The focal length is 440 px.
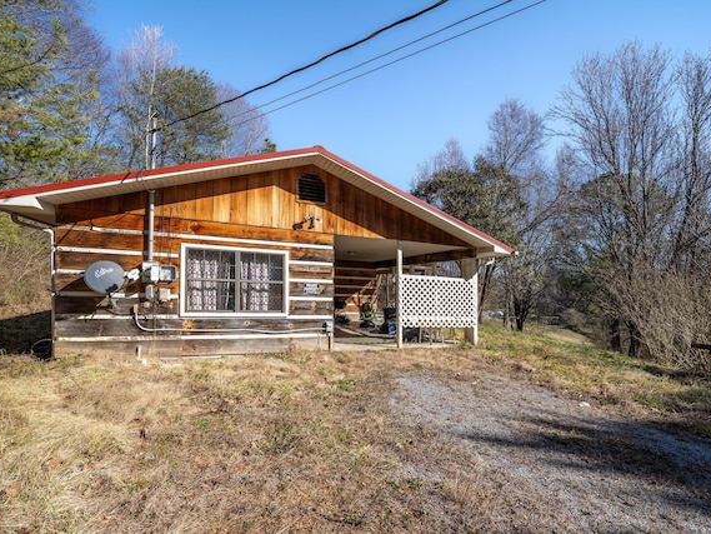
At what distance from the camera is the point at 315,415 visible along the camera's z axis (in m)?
5.01

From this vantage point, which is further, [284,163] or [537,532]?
[284,163]

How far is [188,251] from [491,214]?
50.8 ft

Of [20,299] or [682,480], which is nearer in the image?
[682,480]

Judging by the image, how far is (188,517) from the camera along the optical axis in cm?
275

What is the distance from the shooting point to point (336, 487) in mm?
3291

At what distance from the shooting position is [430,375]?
7.73 meters

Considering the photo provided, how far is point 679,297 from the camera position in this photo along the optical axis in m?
11.6

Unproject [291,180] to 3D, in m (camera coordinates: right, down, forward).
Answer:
(-1.29, -1.74, 8.78)

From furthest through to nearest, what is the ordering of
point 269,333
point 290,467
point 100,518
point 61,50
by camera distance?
1. point 61,50
2. point 269,333
3. point 290,467
4. point 100,518

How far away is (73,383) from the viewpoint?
5.43m

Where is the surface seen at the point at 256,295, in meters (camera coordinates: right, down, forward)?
(-1.91, 0.55, 8.40)

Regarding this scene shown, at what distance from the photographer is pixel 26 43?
341 inches

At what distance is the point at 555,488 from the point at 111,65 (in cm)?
2245

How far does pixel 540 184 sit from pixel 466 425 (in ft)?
65.2

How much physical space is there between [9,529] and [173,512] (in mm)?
869

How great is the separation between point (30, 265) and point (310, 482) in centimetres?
1389

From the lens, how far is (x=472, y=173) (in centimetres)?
2134

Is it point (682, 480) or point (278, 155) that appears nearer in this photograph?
point (682, 480)

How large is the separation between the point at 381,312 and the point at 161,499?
42.7ft

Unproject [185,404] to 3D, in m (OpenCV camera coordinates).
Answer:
(-2.00, 1.62, 5.10)

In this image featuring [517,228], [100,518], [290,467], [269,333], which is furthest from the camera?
[517,228]

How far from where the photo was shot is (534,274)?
22.0 meters
